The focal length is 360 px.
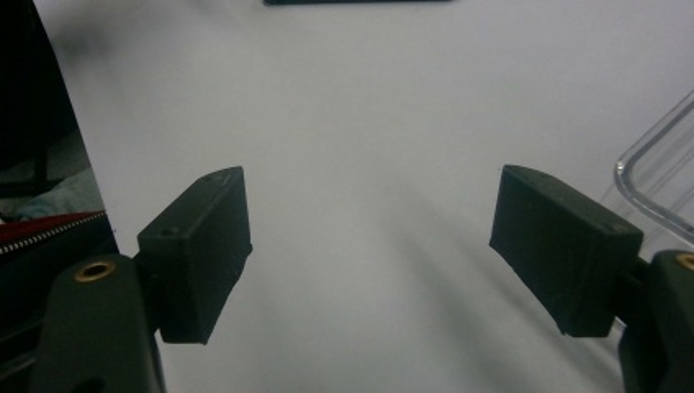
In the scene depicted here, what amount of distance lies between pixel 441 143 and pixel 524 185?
0.336ft

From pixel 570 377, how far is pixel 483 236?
60 mm

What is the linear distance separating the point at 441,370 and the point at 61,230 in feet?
0.760

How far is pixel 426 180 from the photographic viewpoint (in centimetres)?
18.0

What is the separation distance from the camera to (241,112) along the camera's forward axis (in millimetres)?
240

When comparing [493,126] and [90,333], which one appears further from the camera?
[493,126]

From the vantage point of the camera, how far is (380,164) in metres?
0.191

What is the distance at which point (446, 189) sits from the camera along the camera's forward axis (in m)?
0.175

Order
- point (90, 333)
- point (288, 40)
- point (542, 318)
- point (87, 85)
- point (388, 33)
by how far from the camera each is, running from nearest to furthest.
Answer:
point (90, 333) < point (542, 318) < point (388, 33) < point (288, 40) < point (87, 85)

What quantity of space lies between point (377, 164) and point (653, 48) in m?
0.154

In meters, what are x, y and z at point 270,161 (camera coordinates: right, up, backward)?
(-0.045, 0.021, -0.212)

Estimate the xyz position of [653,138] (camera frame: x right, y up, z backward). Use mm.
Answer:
(139, 26, -160)

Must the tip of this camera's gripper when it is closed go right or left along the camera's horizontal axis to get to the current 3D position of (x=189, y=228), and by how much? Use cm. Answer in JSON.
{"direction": "left", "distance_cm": 4.0}

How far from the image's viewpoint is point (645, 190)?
5.89 inches

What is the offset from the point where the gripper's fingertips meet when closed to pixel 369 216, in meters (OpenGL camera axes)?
(0.003, -0.004, -0.066)

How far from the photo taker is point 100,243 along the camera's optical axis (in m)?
0.225

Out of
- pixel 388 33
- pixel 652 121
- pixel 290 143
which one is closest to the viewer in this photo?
pixel 652 121

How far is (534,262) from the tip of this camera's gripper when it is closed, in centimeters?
4.6

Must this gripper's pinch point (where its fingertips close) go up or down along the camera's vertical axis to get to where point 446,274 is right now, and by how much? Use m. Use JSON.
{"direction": "down", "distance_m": 0.028}

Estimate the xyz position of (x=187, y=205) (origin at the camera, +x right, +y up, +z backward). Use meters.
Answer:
(-0.036, -0.002, -0.081)

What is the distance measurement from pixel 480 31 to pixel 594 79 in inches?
2.82

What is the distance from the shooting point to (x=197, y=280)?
0.237 feet

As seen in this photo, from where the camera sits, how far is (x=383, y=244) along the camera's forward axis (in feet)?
0.556

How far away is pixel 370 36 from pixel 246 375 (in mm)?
216

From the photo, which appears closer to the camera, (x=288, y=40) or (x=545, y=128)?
(x=545, y=128)

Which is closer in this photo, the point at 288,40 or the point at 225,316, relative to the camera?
the point at 225,316

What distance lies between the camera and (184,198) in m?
0.084
